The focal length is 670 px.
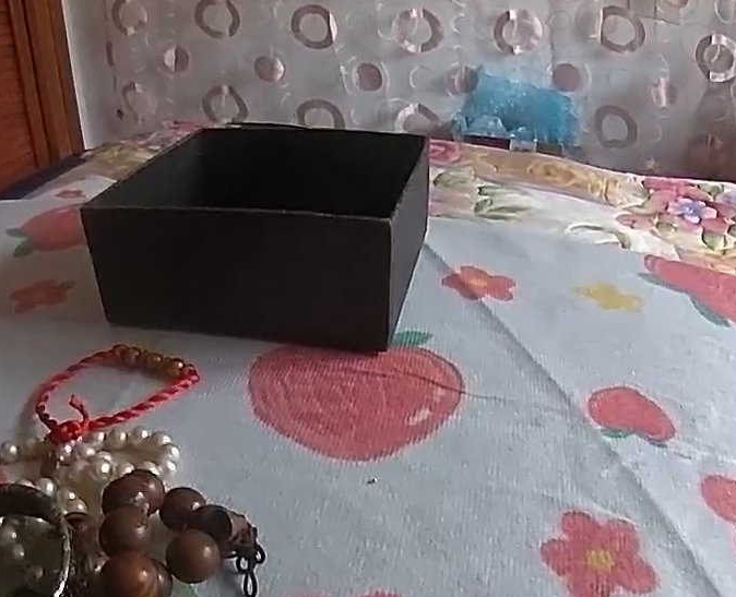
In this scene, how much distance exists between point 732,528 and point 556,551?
0.07m

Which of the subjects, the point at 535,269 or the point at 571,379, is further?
the point at 535,269

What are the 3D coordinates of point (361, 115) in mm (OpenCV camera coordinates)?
(-2, -609, 2175)

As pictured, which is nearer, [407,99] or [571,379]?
[571,379]

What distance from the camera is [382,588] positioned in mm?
167

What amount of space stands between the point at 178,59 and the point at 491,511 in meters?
2.27

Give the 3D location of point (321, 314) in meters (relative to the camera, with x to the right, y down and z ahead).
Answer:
(-0.018, 0.006, 0.260)

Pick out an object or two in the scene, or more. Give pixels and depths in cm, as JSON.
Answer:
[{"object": "flowered sheet", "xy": [462, 494], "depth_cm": 19.9}]

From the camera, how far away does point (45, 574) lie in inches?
5.71

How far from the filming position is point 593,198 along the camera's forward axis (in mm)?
1294

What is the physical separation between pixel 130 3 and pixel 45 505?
233.0 cm

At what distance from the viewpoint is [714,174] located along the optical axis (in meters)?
1.95

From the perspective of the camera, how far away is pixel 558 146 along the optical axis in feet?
6.41

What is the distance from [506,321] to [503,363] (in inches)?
1.32

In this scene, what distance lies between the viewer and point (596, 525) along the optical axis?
0.19m

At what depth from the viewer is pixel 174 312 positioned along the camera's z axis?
0.27m

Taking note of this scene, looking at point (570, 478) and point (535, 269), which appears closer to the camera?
point (570, 478)

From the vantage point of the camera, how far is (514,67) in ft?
6.65
